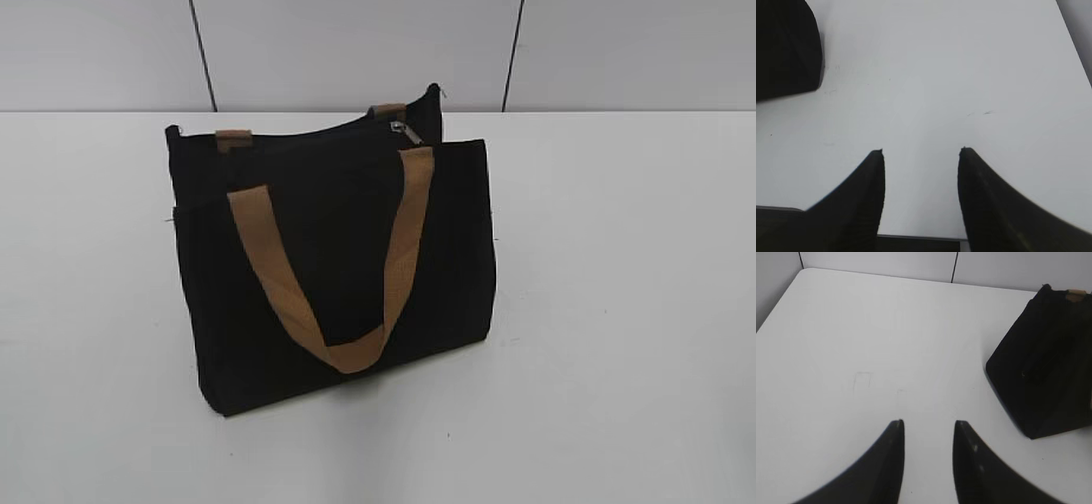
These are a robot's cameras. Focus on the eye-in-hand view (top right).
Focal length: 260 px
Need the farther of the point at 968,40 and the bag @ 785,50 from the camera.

Of the point at 968,40 and the bag @ 785,50, the camera is farther from the point at 968,40.

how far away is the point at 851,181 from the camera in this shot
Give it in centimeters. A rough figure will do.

Looking through the camera, the point at 851,181 is about 9 centimeters away.

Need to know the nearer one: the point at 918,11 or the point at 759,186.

Looking at the point at 918,11 and the point at 759,186, what sits nearer the lens is the point at 759,186.

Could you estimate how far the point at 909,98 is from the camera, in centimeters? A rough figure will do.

The point at 909,98 has a depth from the camera of 39 centimeters.

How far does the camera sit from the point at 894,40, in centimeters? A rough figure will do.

The camera sees the point at 894,40 at a depth of 46 centimeters.

